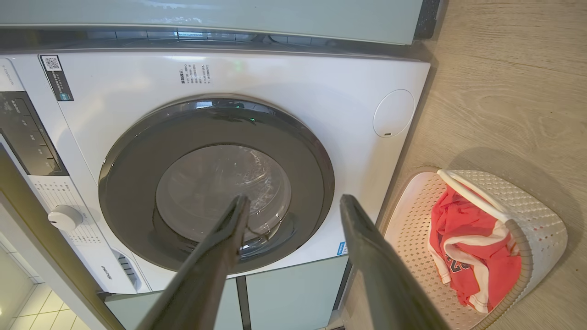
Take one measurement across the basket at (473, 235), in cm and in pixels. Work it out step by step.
Real span ≈ 22.5 cm
Edges: (421, 173), (524, 295)
Span in the image = √((524 - 421)² + (295 - 173)²) = 160 px
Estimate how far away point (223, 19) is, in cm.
36.6
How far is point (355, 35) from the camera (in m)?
0.43
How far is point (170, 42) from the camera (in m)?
0.37
